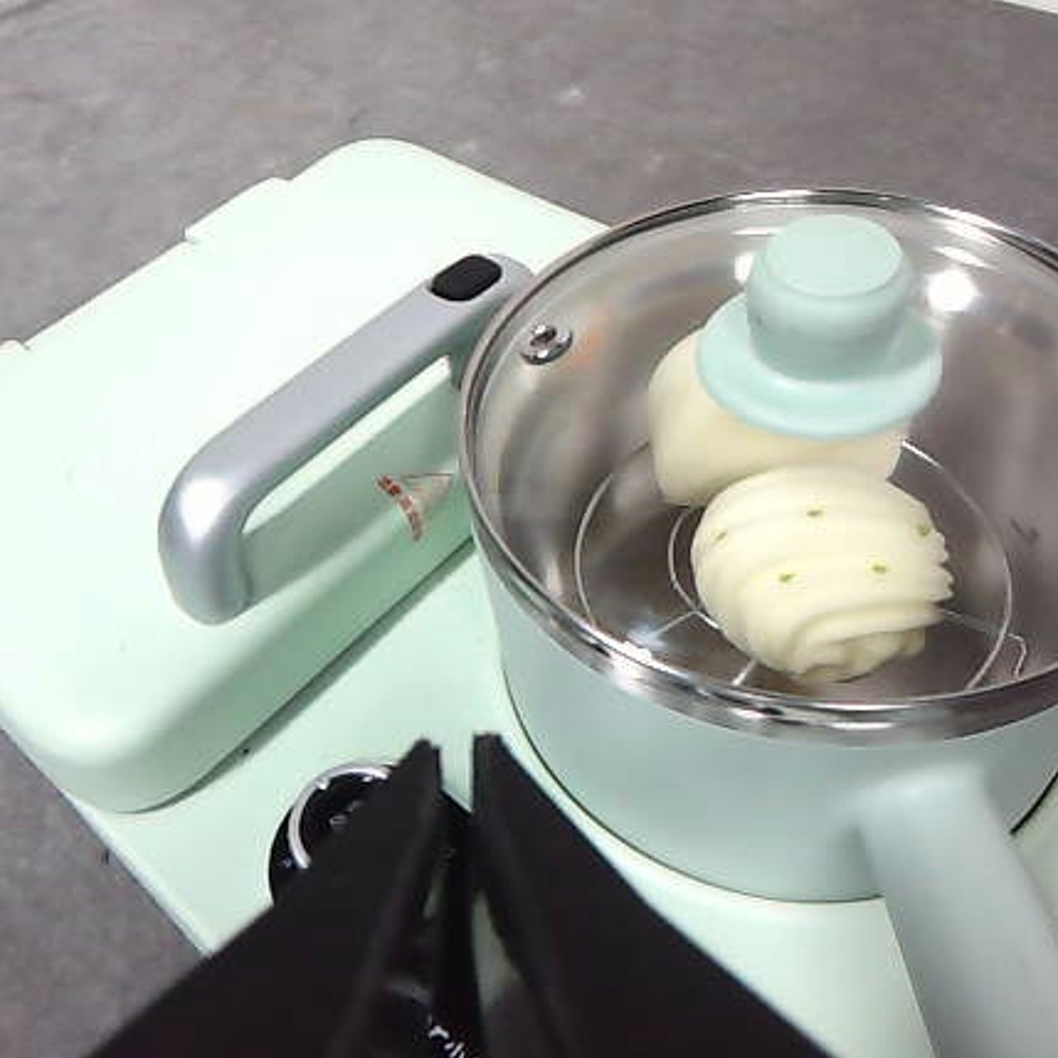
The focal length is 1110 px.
Measured in 3D, the distance from the smooth bun near (x=711, y=435) to the flat green griddle cover near (x=65, y=538) is nineteen centimetres.
The ribbed bun near (x=820, y=570) is approximately six centimetres in width.
The segment joining the silver bar handle near (x=297, y=430) and the small steamer near (x=805, y=770) has a length of fifteen centimetres.
